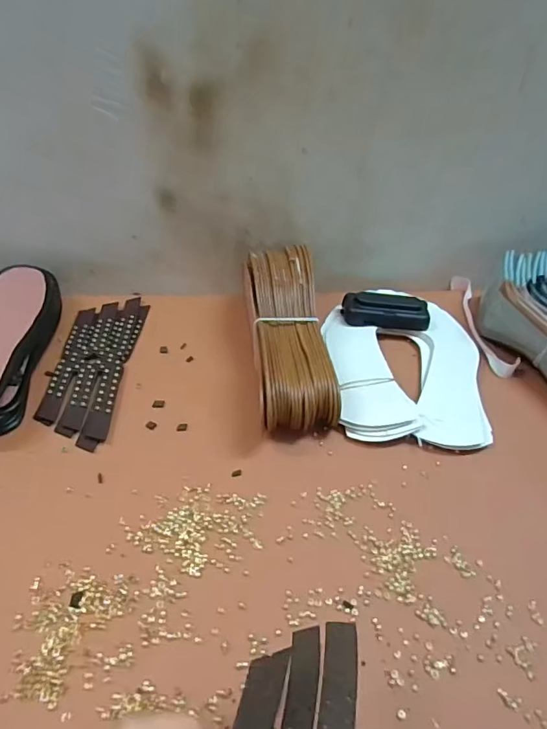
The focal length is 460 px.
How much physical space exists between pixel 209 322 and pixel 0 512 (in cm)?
30.0

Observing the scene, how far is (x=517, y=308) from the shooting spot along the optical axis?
1.755ft

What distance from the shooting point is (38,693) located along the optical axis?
297 mm

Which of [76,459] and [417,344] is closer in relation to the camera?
[76,459]

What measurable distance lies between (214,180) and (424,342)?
1.034 feet

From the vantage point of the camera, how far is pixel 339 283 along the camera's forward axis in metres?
0.644

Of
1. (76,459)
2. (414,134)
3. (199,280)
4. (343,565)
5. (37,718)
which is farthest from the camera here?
(199,280)

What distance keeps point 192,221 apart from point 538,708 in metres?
0.549

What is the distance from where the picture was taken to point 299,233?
0.589 m

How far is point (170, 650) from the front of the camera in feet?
1.048

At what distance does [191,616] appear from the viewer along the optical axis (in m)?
0.337

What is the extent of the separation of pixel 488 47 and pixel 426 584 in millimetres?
528

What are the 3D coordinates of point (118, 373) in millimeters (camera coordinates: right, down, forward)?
(-166, 10, 497)

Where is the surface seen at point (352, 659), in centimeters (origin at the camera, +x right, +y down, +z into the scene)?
(4.4, 16.6, 26.0)

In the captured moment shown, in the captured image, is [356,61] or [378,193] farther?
[378,193]

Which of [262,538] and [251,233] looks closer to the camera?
[262,538]

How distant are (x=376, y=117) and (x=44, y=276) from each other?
0.420 metres

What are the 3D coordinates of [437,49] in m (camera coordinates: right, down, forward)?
(0.170, -0.326, 0.478)

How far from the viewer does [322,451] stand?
45.3 centimetres

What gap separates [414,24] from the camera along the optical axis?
1.511 feet

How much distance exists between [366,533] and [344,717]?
0.548 ft

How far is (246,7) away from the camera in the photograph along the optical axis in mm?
432

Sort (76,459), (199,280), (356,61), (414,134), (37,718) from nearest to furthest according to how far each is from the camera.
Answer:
(37,718)
(76,459)
(356,61)
(414,134)
(199,280)
